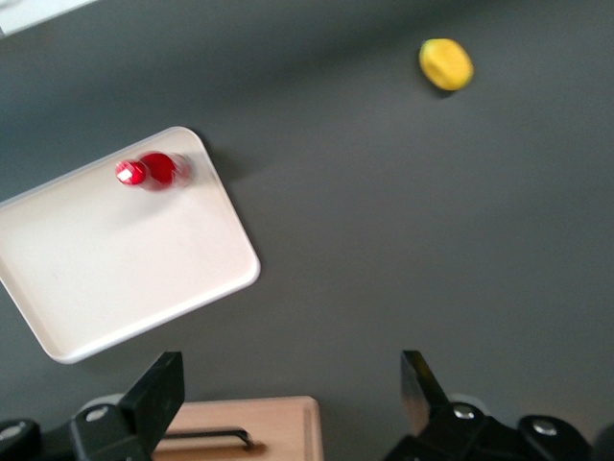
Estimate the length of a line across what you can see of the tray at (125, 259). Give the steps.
Actual size ≈ 37.3 cm
Opposite edges: (10, 295), (228, 198)
Size in the image = √((228 - 10)² + (295 - 198)²) = 239 px
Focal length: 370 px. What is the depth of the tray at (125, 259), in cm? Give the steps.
Distance = focal length · actual size / size in the image = 370 · 37.3 / 239 = 57.7 cm
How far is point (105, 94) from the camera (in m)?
0.54
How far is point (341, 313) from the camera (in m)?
0.62
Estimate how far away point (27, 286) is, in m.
0.57
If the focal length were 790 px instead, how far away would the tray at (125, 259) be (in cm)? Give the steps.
Distance = focal length · actual size / size in the image = 790 · 37.3 / 239 = 123.3 cm
